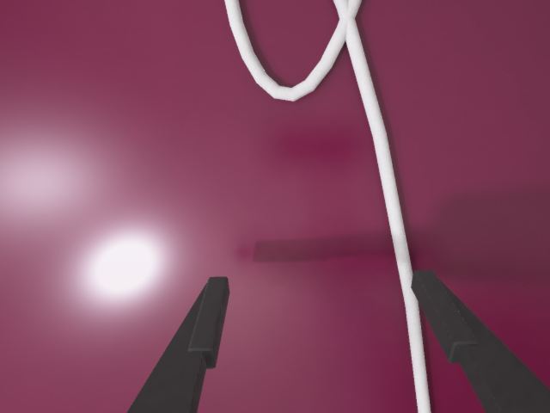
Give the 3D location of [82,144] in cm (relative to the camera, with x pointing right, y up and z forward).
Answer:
(-7.3, 2.3, 13.4)

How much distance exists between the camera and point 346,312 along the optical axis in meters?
0.134

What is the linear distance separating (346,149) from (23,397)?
175 millimetres

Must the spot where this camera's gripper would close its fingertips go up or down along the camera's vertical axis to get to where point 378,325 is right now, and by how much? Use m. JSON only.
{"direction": "down", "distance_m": 0.020}

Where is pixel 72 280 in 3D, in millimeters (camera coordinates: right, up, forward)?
(-83, -30, 144)

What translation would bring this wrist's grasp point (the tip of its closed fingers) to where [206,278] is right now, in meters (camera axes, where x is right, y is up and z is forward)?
(-0.041, -0.003, 0.020)

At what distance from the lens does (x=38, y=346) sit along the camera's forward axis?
0.496 feet

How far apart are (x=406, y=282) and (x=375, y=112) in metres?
0.060

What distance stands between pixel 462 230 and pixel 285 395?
0.305ft

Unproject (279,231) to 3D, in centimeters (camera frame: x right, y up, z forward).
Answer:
(0.2, -0.9, 13.1)

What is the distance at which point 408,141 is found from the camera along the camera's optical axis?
12.1cm

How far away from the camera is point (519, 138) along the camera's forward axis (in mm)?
117

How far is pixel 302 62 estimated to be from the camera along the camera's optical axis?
12.1 cm

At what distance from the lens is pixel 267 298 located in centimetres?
13.6

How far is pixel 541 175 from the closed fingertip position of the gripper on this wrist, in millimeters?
82

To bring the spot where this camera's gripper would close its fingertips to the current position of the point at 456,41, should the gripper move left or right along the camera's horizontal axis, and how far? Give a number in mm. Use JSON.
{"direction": "right", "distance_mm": 44}

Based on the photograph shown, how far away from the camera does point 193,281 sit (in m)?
0.138

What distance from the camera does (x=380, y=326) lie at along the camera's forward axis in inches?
5.23

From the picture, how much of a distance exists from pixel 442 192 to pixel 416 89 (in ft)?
0.119

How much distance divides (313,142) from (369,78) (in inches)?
1.08

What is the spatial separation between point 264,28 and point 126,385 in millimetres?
151

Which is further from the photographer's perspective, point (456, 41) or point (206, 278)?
point (206, 278)

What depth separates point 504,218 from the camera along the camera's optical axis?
0.400ft
